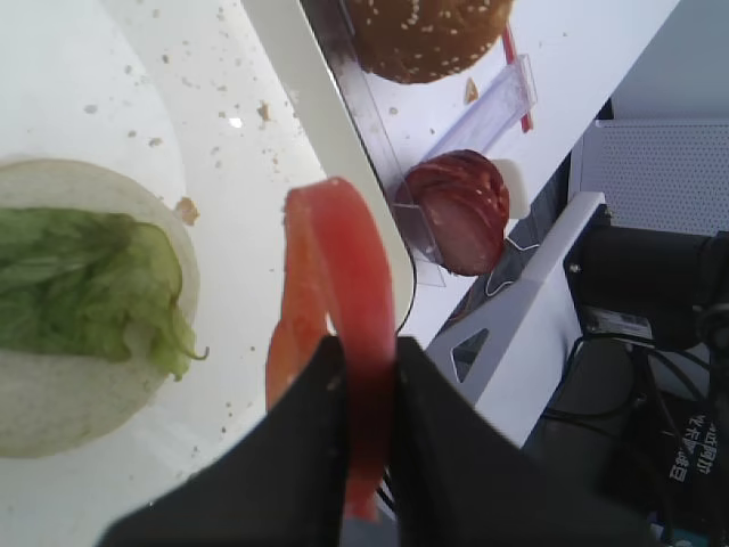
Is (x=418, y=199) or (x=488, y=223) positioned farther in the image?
(x=418, y=199)

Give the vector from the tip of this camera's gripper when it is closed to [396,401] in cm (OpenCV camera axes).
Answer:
(0.4, -0.1, -2.3)

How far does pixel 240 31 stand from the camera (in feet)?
0.760

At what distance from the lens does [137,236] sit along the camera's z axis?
18.6 cm

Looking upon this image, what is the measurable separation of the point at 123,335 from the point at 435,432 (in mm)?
139

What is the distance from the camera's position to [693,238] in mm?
418

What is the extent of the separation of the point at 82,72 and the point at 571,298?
0.392m

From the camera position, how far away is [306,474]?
0.221 ft

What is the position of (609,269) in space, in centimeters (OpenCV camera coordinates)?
(19.0, 1.8, 43.8)

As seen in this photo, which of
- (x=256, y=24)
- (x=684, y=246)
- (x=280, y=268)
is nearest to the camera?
(x=256, y=24)

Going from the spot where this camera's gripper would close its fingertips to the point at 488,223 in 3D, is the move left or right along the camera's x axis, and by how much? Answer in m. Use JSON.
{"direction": "right", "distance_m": 0.057}

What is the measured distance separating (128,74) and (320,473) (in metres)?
0.177

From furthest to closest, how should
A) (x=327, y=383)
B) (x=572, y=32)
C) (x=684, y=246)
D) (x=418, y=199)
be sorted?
(x=572, y=32)
(x=684, y=246)
(x=418, y=199)
(x=327, y=383)

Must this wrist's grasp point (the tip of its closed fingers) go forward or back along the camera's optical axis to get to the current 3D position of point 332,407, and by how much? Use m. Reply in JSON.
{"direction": "back", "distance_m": 0.034}

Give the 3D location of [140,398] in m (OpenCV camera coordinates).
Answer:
(-0.082, 0.055, 0.204)

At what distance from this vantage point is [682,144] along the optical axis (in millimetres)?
1491

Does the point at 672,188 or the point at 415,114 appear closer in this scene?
the point at 415,114

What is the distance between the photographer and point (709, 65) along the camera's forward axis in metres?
1.381

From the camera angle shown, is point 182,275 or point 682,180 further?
point 682,180

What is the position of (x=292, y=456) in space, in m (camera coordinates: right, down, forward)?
(-0.009, 0.027, 0.072)

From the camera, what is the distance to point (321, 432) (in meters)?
0.079

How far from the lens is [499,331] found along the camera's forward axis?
0.464 metres

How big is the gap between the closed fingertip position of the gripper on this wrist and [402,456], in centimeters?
2.9

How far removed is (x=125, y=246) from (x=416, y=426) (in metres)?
0.135

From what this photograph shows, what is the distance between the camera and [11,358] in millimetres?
171

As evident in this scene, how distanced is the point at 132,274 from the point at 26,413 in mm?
53

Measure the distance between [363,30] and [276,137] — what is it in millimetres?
60
